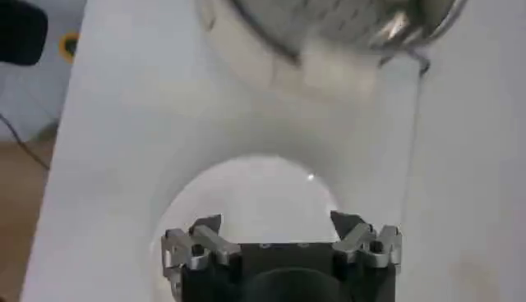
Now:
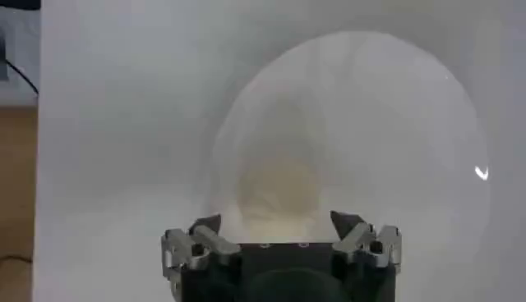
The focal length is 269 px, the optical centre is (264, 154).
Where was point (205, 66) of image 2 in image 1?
[160, 168]
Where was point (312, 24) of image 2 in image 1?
[235, 143]
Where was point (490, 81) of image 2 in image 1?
[354, 182]
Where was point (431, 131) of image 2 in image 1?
[309, 215]
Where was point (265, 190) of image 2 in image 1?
hidden
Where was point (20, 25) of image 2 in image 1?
[12, 77]
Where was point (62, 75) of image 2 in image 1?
[64, 170]
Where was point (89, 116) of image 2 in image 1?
[78, 197]
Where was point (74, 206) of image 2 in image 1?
[58, 257]
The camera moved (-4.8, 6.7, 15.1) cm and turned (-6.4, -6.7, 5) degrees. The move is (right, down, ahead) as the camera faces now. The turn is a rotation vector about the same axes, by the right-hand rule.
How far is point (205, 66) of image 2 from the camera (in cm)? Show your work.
Same point in image 1: (160, 168)
Lens distortion: small
Without the rotation = (160, 168) rotated by (6.4, 6.7, -5) degrees = (195, 145)
Shift in y = 145 - 66 = 79 px
Pixels from centre = 145 - 154 = -9 px
Depth = (focal length * move down - pixels from centre * move ahead) / shift = (269 * 6.7 - (-9) * 15.1) / 79 = (1802.3 - (-135.9)) / 79 = 1938.2 / 79 = 24.5 cm
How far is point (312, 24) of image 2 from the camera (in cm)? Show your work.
Same point in image 1: (235, 143)
Lens distortion: small
Without the rotation = (235, 143) rotated by (6.4, 6.7, -5) degrees = (264, 114)
Shift in y = 114 - 24 = 90 px
Pixels from centre = 114 - 154 = -40 px
Depth = (focal length * move down - pixels from centre * move ahead) / shift = (269 * 6.7 - (-40) * 15.1) / 90 = (1802.3 - (-604)) / 90 = 2406.3 / 90 = 26.7 cm
